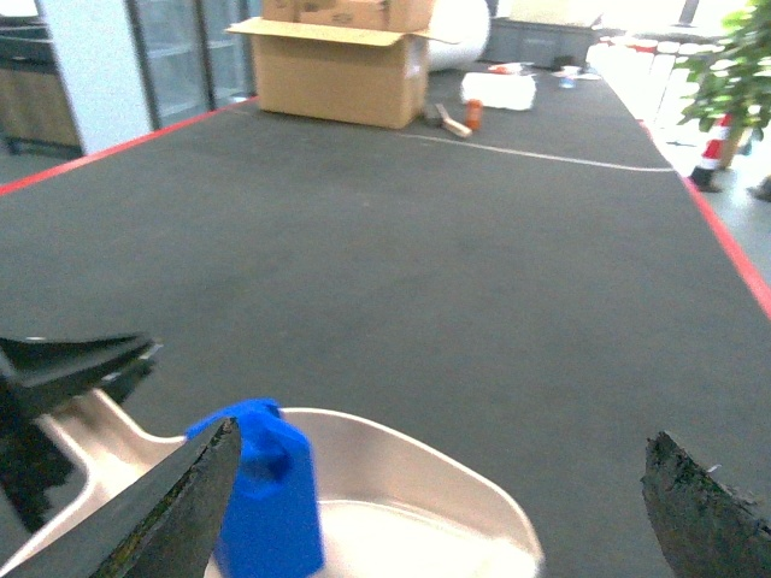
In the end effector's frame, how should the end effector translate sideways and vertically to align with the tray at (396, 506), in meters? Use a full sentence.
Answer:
The gripper should go 0.009 meters to the left and 0.165 meters down.
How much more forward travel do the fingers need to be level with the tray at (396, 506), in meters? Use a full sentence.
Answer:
The approach-axis offset between the TCP and the tray at (396, 506) is 0.097 meters.
